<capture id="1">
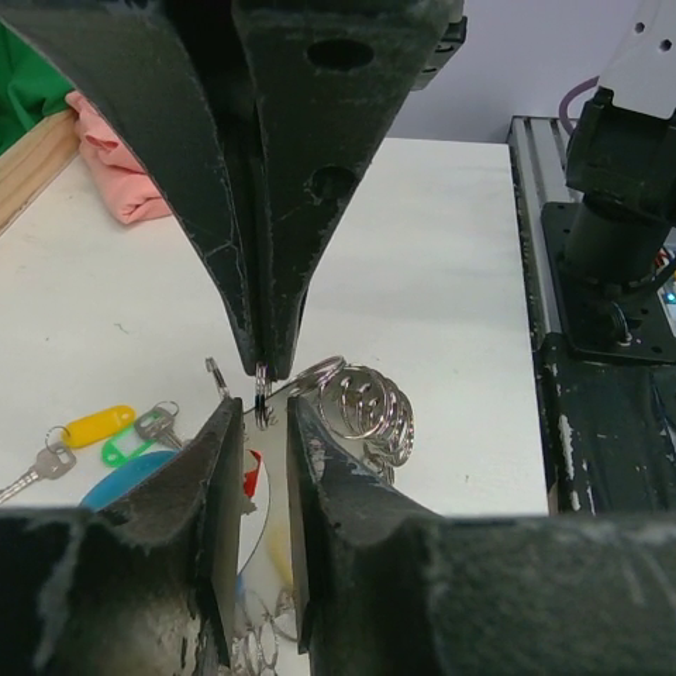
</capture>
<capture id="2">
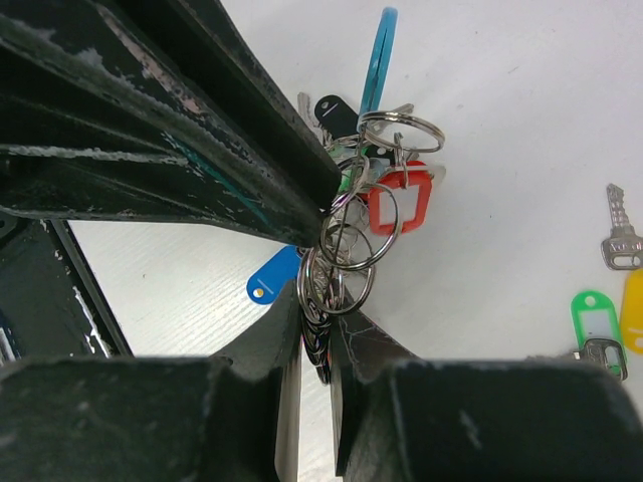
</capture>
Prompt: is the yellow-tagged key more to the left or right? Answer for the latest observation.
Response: right

